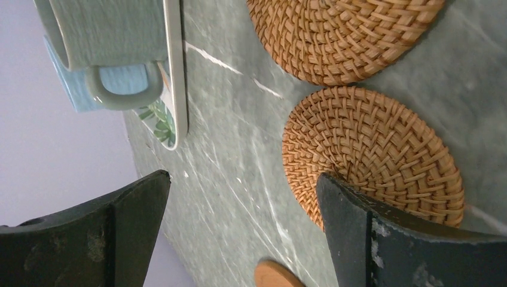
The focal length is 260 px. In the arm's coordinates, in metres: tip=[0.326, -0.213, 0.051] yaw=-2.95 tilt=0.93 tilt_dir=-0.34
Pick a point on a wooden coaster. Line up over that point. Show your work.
Wooden coaster: pixel (271, 275)
Where the gripper would land: (282, 157)
Offset right in the picture ≈ -0.011 m
Offset up in the picture ≈ -0.135 m
Picture right, in the arm's axes = (cos(yaw), sin(yaw)) = (cos(-2.95), sin(-2.95)) = (-0.982, -0.190)
Picture up, in the arm's axes = (-sin(yaw), cos(yaw)) = (0.190, -0.982)
Move = offset right * picture right + offset up * picture up = -0.011 * (-0.982, -0.190) + (-0.135) * (0.190, -0.982) = (-0.015, 0.135) m
Goal = tip + move = (0.326, -0.213) + (-0.015, 0.135) = (0.311, -0.078) m
Length of the move = sqrt((-0.015)^2 + 0.135^2) = 0.136 m
Lined up before the move (within 0.02 m)? 0.136 >= 0.02, so no
